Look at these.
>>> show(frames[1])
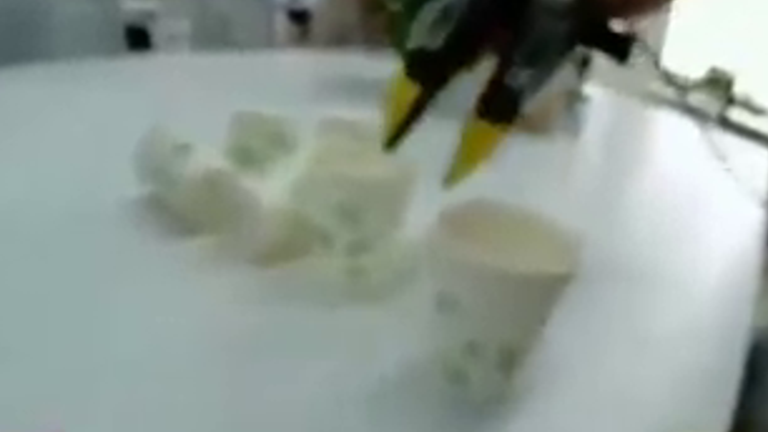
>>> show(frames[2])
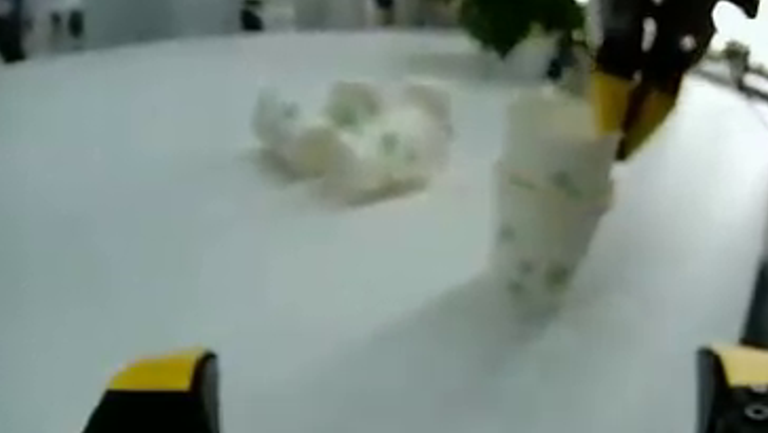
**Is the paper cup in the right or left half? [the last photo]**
Right

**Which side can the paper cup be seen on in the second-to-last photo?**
Right

